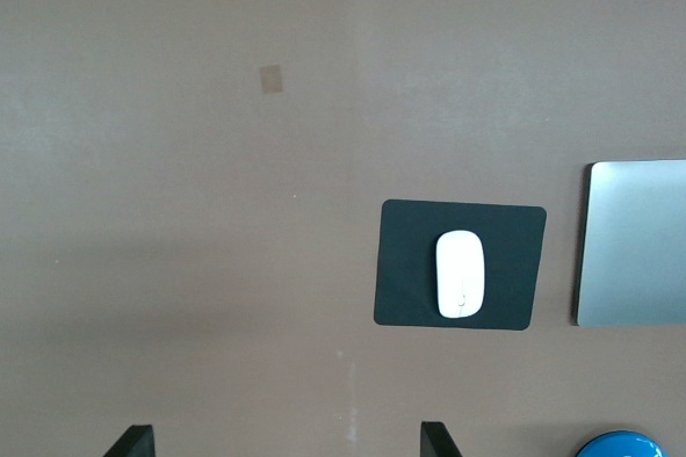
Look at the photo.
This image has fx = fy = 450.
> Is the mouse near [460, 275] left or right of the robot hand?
Right, as far as I can tell.
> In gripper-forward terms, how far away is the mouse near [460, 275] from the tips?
39.0 centimetres forward.
